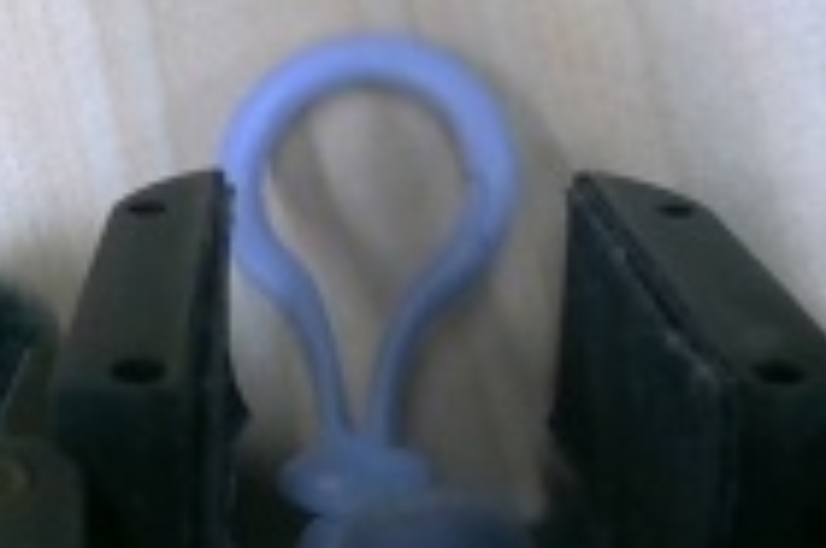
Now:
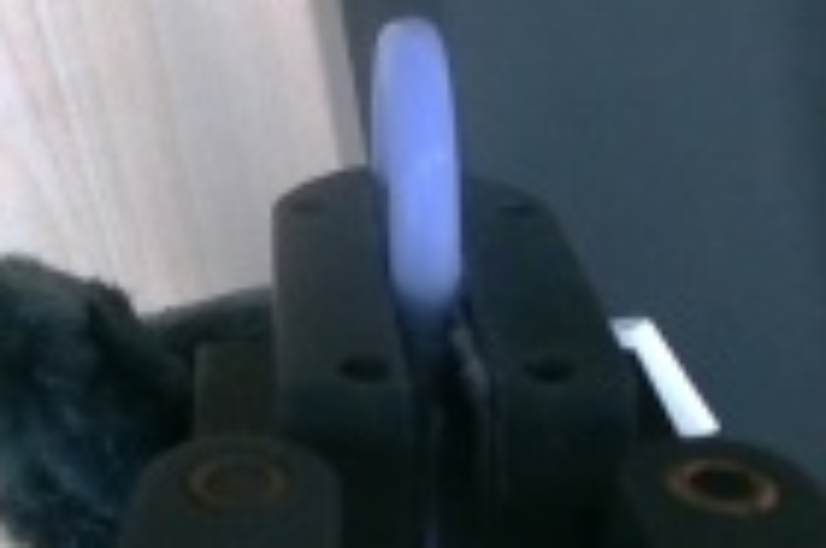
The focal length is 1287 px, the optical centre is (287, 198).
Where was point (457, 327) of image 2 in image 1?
on the gripper
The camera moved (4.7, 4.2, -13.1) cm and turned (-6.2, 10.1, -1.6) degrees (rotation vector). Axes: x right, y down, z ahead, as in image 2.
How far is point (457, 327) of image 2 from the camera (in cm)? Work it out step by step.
Match in image 1: it moves with the camera, so can't triangulate
Depth ≈ 9.7 cm
